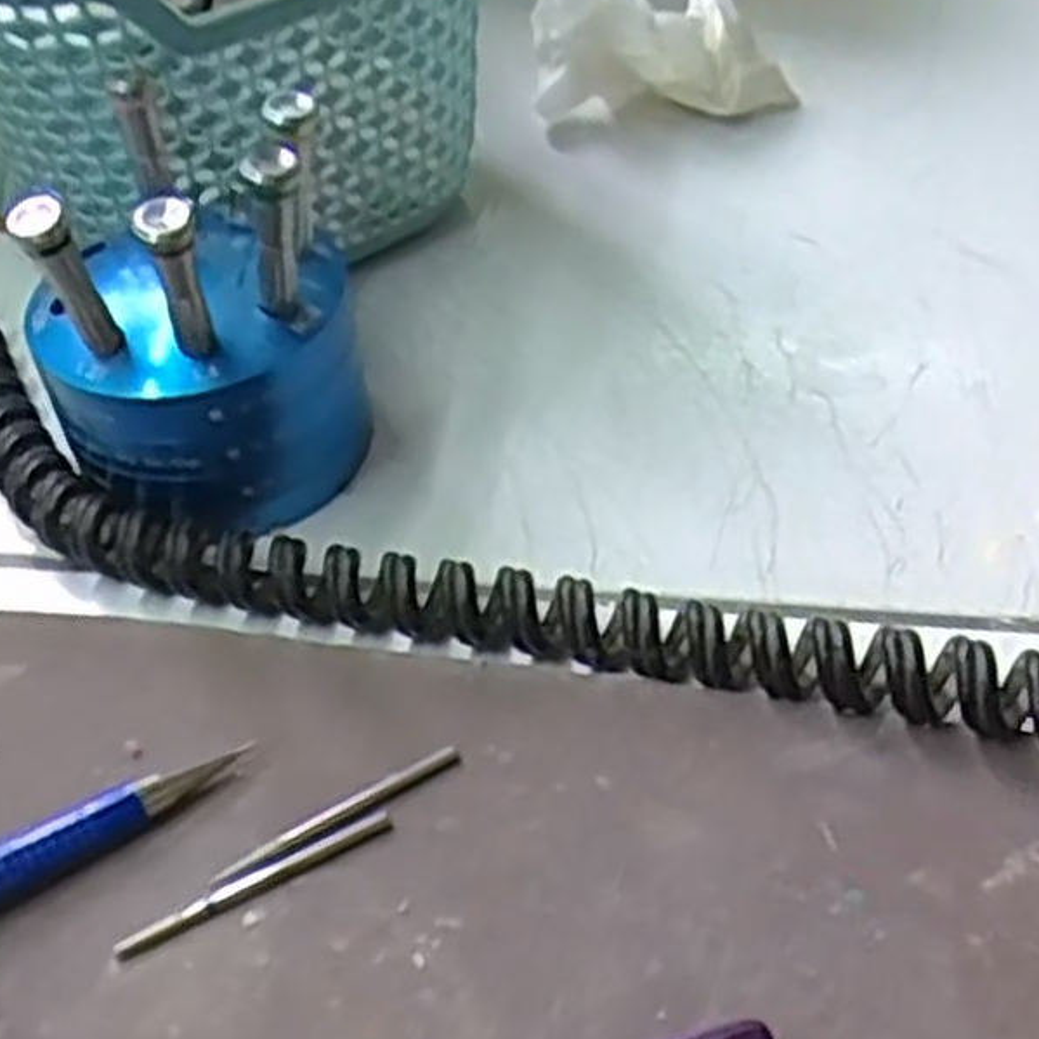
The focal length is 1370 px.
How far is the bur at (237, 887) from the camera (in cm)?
20.4
